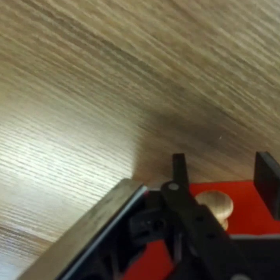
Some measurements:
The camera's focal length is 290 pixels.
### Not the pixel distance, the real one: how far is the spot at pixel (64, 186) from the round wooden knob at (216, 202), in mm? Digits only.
122

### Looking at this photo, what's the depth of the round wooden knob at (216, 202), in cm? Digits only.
16.4

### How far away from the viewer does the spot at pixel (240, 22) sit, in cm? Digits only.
16.4

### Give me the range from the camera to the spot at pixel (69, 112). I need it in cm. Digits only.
19.9

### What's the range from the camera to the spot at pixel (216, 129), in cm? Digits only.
19.5

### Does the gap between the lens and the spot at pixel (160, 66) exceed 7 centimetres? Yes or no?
Yes

